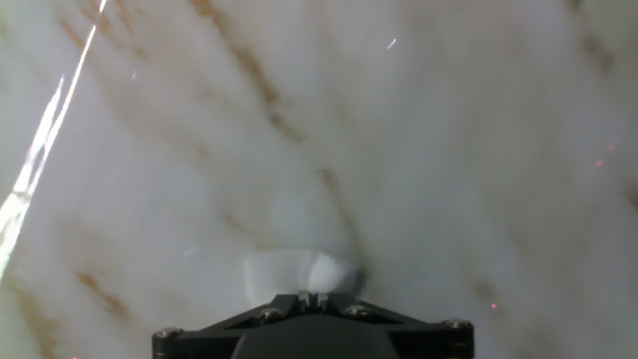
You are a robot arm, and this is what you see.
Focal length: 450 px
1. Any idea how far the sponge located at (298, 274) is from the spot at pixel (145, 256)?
3.7 inches.
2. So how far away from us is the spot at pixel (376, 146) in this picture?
10.5 inches.
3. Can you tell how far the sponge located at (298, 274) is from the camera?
10.4 inches.
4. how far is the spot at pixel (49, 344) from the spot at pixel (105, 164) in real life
4.5 inches.
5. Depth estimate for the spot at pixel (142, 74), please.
10.9 inches.
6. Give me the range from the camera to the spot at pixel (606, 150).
10.2 inches.
